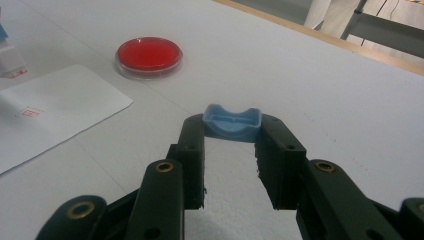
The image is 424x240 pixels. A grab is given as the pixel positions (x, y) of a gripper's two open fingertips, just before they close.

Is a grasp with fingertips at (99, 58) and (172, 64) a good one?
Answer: No

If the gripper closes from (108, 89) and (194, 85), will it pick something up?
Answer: No

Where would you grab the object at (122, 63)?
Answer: [[111, 62], [185, 58]]

